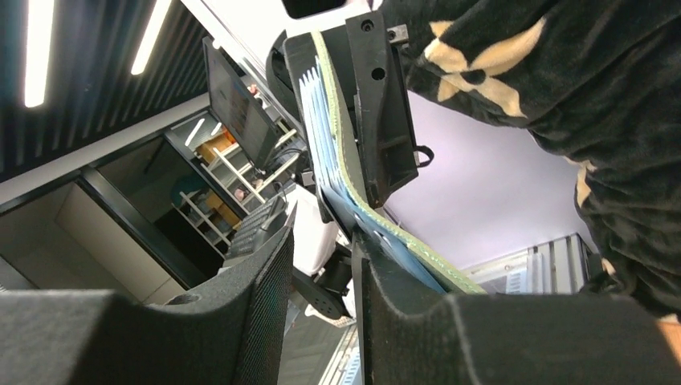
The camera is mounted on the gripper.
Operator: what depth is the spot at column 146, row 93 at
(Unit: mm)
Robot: Approximately 3842 mm.
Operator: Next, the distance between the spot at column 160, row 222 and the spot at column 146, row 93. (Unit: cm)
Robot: ~158.3 cm
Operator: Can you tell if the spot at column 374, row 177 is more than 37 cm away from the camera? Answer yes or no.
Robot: No
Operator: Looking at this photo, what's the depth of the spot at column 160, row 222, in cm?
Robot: Around 435.4 cm.
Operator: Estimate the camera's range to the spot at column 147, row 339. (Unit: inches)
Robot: The camera is 1.6 in from the spot at column 147, row 339.
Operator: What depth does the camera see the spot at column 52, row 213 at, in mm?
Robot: 4001 mm or so.
